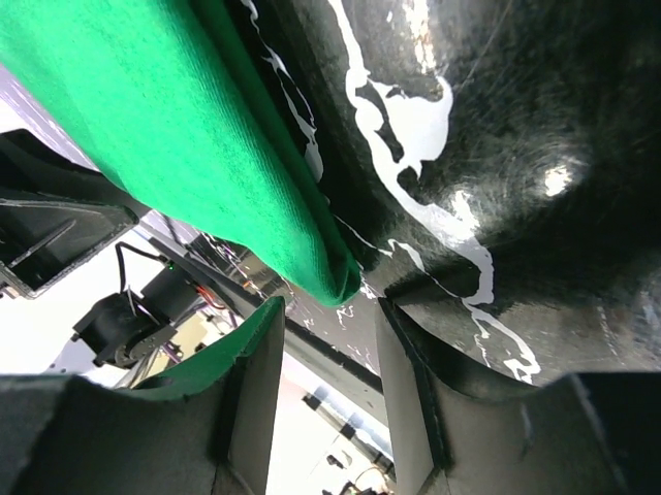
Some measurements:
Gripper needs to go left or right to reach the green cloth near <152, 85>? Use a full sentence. The green cloth near <152, 85> is positioned to the gripper's left.
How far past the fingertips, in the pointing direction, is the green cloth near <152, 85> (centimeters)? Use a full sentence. The gripper's remaining advance to be level with the green cloth near <152, 85> is 1.7 cm.
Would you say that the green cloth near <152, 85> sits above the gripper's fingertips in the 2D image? Yes.
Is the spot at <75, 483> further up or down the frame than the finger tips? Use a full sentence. The spot at <75, 483> is further down in the frame.
